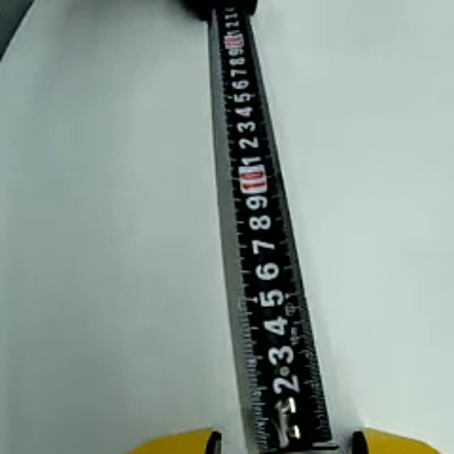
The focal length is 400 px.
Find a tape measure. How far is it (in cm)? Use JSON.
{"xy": [267, 305], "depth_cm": 14.1}
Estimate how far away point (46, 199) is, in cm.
16.7
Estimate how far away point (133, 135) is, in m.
0.183
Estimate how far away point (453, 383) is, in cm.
13.5
